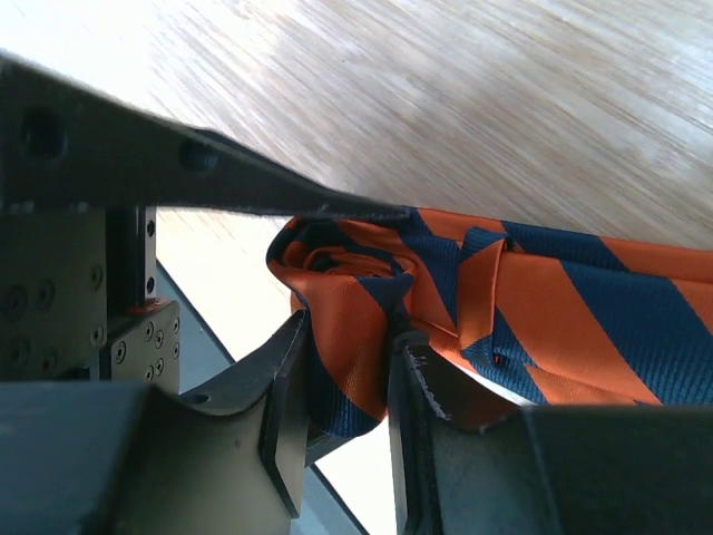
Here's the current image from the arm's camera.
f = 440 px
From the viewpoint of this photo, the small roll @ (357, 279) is five inches away.
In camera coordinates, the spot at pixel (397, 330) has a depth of five inches.
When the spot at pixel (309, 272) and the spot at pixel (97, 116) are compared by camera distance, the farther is the spot at pixel (309, 272).
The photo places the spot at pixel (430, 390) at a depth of three inches.
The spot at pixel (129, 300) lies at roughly six inches from the camera.
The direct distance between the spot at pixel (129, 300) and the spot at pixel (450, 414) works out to five inches.
